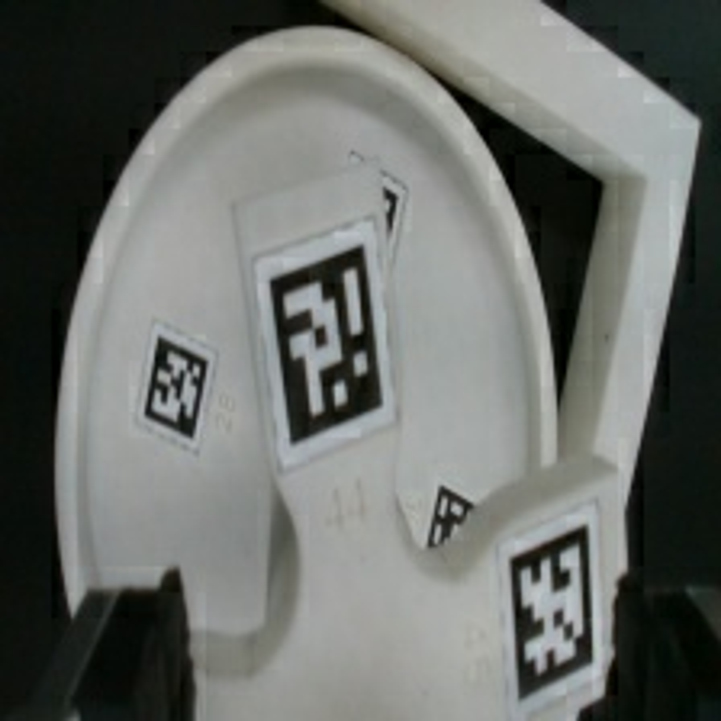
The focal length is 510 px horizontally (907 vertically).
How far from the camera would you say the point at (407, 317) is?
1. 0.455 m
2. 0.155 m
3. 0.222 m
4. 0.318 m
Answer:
3
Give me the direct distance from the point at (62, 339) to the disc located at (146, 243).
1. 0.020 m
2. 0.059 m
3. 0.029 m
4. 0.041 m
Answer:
4
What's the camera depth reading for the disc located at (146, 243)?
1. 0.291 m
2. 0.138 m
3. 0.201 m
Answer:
3
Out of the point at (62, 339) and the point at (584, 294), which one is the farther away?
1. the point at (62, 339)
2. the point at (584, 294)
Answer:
2
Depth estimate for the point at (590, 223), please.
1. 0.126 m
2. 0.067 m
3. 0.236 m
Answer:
3
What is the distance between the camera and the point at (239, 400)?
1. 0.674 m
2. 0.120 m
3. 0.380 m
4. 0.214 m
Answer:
4
